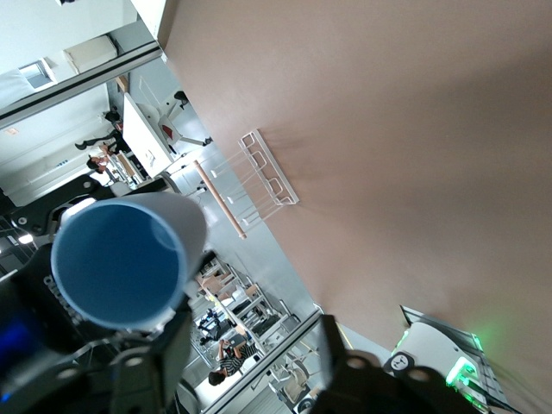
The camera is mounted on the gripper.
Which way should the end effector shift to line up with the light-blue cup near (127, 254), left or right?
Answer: Left.
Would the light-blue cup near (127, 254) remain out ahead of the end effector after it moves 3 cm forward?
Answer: Yep.
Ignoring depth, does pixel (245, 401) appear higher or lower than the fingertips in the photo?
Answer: Lower.
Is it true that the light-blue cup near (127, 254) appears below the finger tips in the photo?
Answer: Nope.
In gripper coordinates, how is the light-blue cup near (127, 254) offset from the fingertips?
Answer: Left: 8.5 cm, up: 2.5 cm and forward: 5.2 cm.
